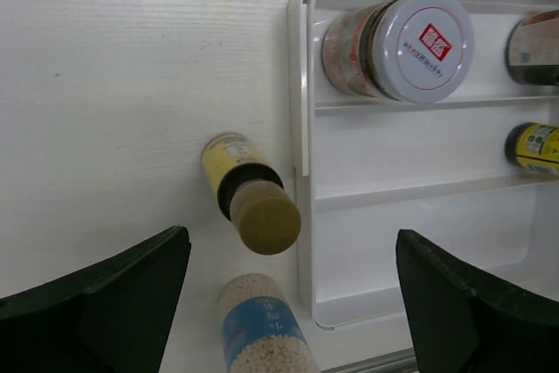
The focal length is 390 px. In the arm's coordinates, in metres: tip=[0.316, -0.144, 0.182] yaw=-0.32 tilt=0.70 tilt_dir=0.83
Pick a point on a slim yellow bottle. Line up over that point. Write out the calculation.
Slim yellow bottle: pixel (253, 199)
Going straight down, the gripper lands at: (274, 217)
Gap right in the picture ~ -0.008 m
Gap up in the picture ~ 0.008 m
Picture right, in the arm's axes = (cos(yaw), sin(yaw)) = (cos(-0.32), sin(-0.32)) = (0.949, -0.315)
Picture up, in the arm's axes = (-sin(yaw), cos(yaw)) = (0.315, 0.949)
Move = gap right * picture right + gap up * picture up = -0.008 * (0.949, -0.315) + 0.008 * (0.315, 0.949) = (-0.005, 0.010) m
Goal = tip + move = (0.316, -0.144) + (-0.005, 0.010) = (0.311, -0.134) m
Distance to move = sqrt((-0.005)**2 + 0.010**2) = 0.011 m
Lined up to begin with (within 0.02 m)? 0.011 < 0.02, so yes
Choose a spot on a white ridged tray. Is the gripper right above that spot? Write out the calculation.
White ridged tray: pixel (386, 167)
Going straight down, the gripper lands at: (274, 217)
Gap right in the picture ~ 0.134 m
Gap up in the picture ~ -0.011 m, after correcting for the viewing angle (in raw pixels, the point is above the landing spot)
Picture right, in the arm's axes = (cos(yaw), sin(yaw)) = (cos(-0.32), sin(-0.32)) = (0.949, -0.315)
Picture up, in the arm's axes = (-sin(yaw), cos(yaw)) = (0.315, 0.949)
Move = gap right * picture right + gap up * picture up = 0.134 * (0.949, -0.315) + (-0.011) * (0.315, 0.949) = (0.124, -0.053) m
Goal = tip + move = (0.316, -0.144) + (0.124, -0.053) = (0.440, -0.197) m
Distance to move = sqrt(0.124**2 + (-0.053)**2) = 0.135 m
Lined up (within 0.02 m)? 0.135 >= 0.02, so no
